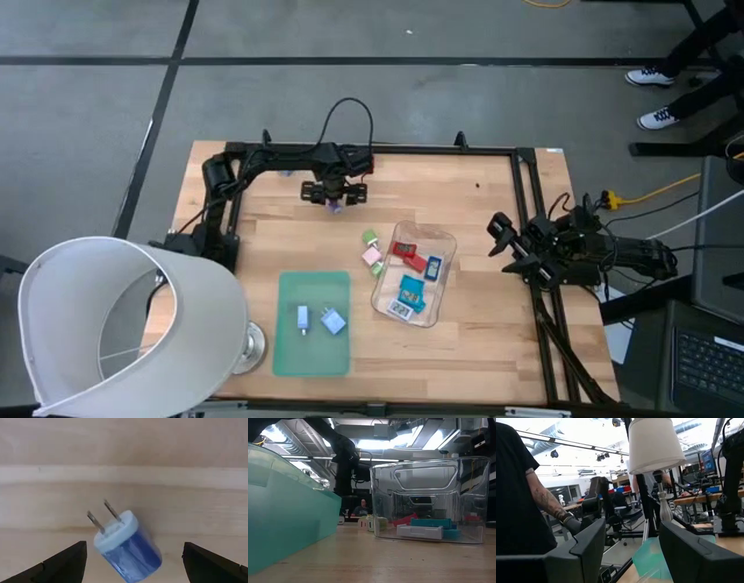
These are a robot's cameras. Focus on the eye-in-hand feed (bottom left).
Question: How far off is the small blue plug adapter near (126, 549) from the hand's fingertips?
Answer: About 0.6 in from the small blue plug adapter near (126, 549).

